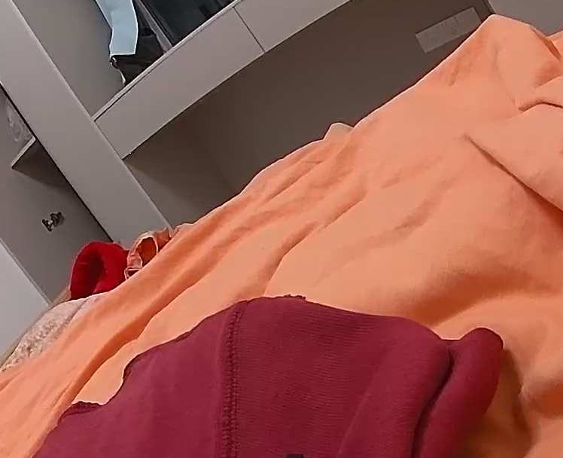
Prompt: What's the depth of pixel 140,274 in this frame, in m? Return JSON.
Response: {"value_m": 0.633}

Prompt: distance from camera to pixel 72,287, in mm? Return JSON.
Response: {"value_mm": 1394}

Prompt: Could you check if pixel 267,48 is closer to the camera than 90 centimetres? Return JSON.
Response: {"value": false}

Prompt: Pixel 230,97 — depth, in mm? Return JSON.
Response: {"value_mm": 2351}

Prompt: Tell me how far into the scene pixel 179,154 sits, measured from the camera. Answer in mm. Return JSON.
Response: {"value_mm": 2288}

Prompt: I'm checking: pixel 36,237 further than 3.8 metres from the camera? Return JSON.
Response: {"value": false}

